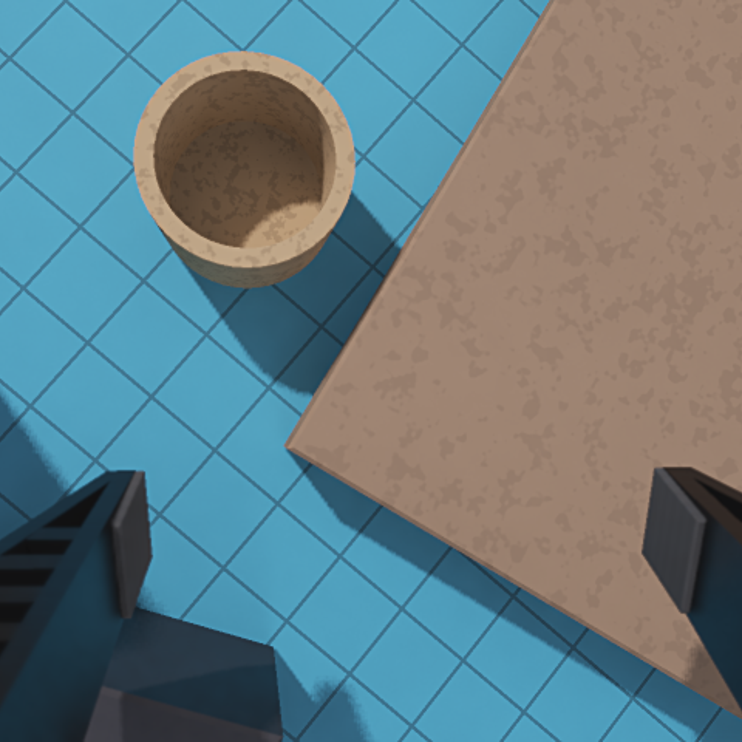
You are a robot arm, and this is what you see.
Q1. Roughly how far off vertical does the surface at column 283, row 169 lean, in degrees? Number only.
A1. 90

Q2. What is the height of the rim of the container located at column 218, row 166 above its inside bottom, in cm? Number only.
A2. 2

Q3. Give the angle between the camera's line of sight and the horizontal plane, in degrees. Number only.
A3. 81

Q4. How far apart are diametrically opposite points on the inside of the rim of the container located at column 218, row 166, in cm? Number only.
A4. 3

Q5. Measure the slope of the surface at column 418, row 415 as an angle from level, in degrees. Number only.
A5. 0

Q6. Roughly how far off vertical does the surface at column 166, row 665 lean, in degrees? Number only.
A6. 0

